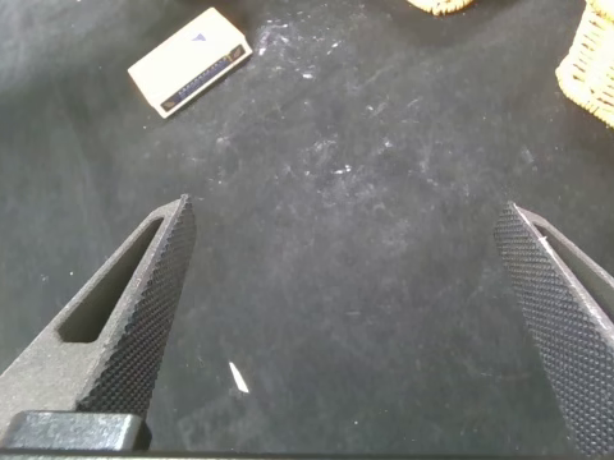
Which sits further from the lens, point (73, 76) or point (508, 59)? Point (73, 76)
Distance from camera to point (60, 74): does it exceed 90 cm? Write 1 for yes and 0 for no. 0
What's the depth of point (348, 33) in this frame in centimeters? 34.4 cm
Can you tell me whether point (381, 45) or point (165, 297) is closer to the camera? Point (165, 297)
